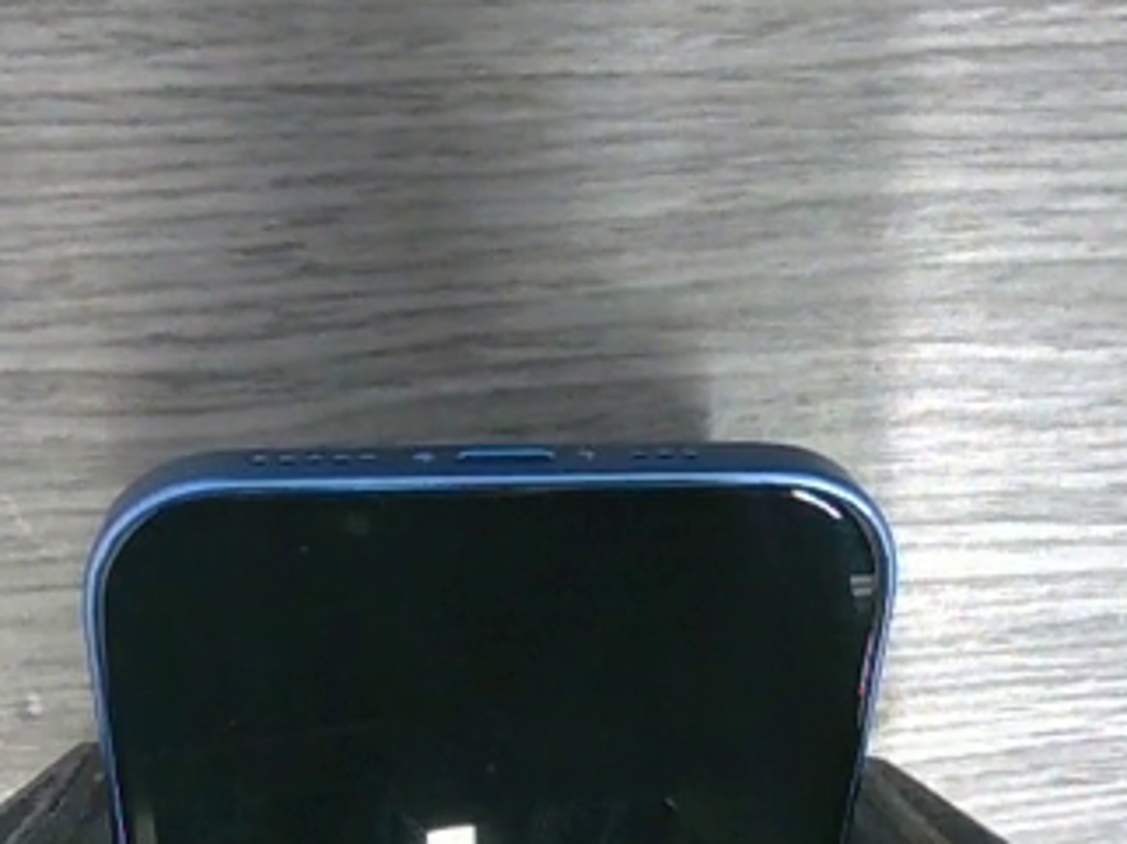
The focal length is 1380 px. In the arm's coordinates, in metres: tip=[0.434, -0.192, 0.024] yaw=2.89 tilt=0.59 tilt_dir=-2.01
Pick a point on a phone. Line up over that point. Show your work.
Phone: pixel (488, 733)
Spot straight below the gripper: (494, 788)
Gap right in the image ~ -0.003 m
Gap up in the image ~ 0.015 m
Image right, in the arm's axes = (cos(yaw), sin(yaw)) = (cos(2.89), sin(2.89)) = (-0.969, 0.249)
Image up, in the arm's axes = (-sin(yaw), cos(yaw)) = (-0.249, -0.969)
Move = gap right * image right + gap up * image up = -0.003 * (-0.969, 0.249) + 0.015 * (-0.249, -0.969) = (-0.001, -0.015) m
Target = tip + move = (0.434, -0.192) + (-0.001, -0.015) = (0.433, -0.207) m
Length of the move = sqrt((-0.001)**2 + (-0.015)**2) = 0.015 m
Lined up before moving (within 0.02 m)? 0.015 < 0.02, so yes
